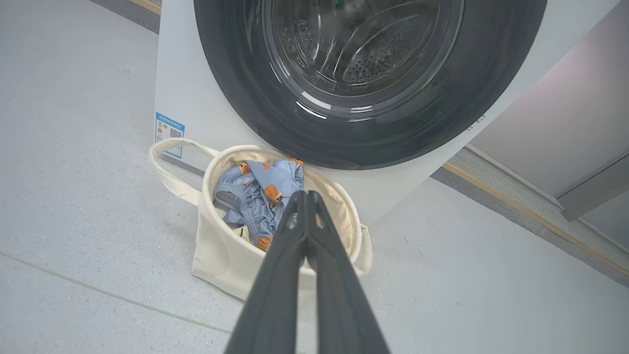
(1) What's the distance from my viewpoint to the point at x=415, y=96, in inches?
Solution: 16.7 inches
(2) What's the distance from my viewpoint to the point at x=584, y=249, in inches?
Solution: 57.0 inches
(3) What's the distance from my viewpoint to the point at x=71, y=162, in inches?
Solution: 20.9 inches
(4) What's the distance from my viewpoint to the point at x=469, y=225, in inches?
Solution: 44.5 inches
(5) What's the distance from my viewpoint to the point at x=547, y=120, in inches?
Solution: 53.8 inches
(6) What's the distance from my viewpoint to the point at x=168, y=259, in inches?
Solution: 19.4 inches
